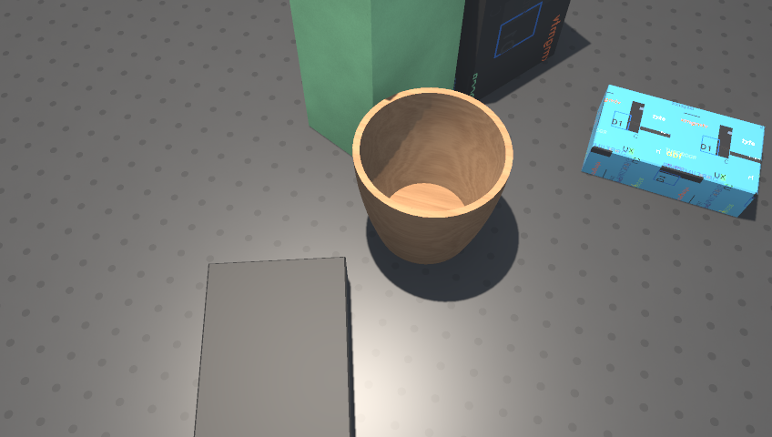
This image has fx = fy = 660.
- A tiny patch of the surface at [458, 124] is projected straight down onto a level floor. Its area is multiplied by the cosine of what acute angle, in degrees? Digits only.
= 84
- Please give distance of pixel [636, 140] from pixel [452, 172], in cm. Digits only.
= 11
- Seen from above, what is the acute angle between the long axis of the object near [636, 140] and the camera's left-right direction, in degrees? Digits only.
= 21
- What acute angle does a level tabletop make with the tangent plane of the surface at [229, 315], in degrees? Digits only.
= 0
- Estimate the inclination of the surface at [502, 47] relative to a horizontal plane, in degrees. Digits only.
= 90
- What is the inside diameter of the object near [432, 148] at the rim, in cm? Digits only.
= 7
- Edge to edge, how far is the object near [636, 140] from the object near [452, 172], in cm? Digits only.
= 7
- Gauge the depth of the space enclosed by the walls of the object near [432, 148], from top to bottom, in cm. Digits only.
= 7
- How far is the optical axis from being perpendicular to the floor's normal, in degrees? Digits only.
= 60
